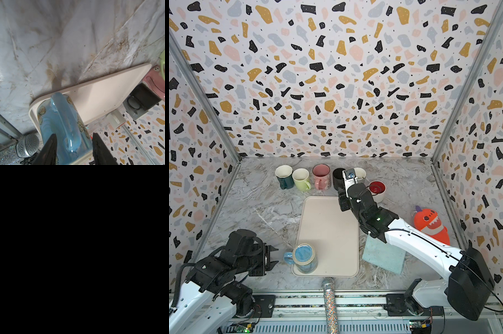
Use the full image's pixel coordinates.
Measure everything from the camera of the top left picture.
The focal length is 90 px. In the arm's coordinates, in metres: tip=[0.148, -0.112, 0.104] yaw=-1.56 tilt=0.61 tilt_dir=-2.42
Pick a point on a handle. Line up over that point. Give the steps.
Handle: pixel (66, 118)
Spot straight below the gripper: (48, 72)
Offset right in the image ≈ 0.001 m
Offset up in the image ≈ -0.020 m
Image right, in the arm's axes = (cos(yaw), sin(yaw)) = (cos(-1.56), sin(-1.56)) = (0.011, -1.000)
Image up, in the arm's axes = (-sin(yaw), cos(yaw)) = (1.000, 0.011)
Move = offset right × image right + offset up × image up = 0.001 × (0.011, -1.000) + (-0.020) × (1.000, 0.011) = (-0.020, -0.001) m
New position = tip + move = (0.148, -0.112) + (-0.020, -0.001) = (0.128, -0.113) m
Length of the move = √((-0.020)² + (-0.001)²) = 0.02002 m
Lined up already (within 0.02 m)? 0.02002 ≥ 0.02, so no
